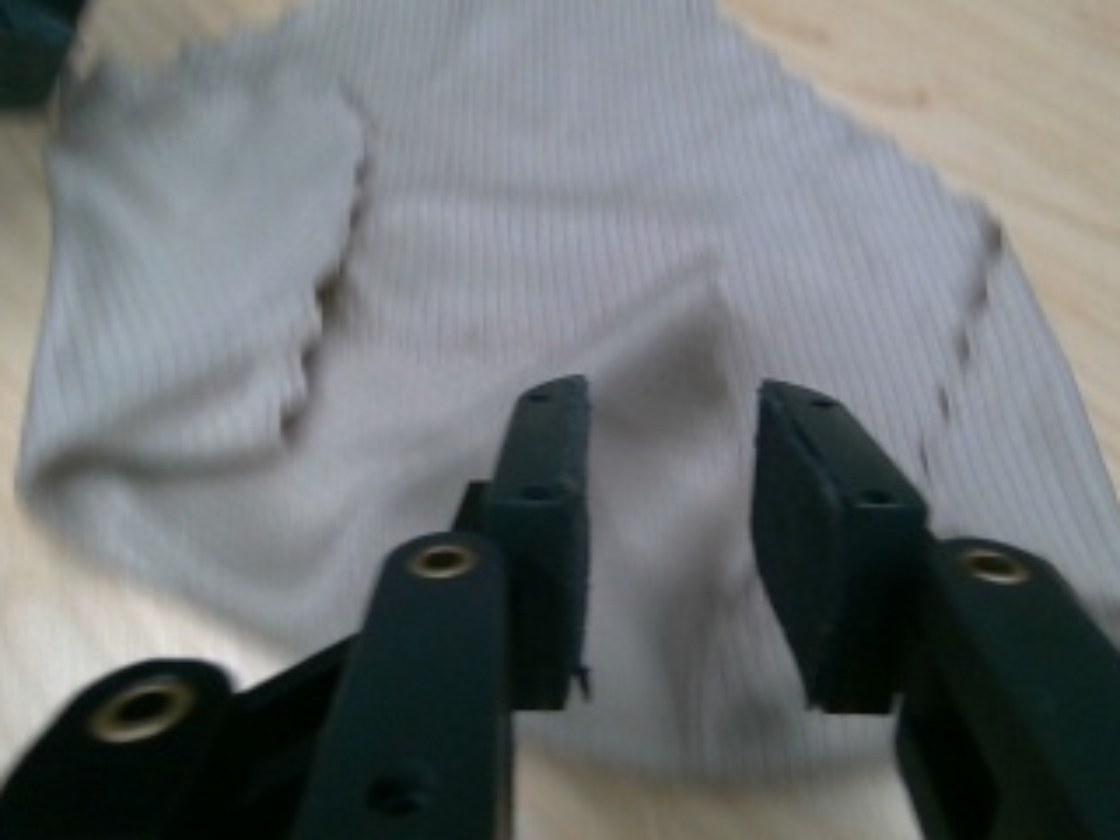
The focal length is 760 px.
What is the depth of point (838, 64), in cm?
20.0
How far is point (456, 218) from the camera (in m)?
0.176
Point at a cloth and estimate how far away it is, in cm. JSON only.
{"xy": [428, 201], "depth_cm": 17.9}
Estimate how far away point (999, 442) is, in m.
0.152
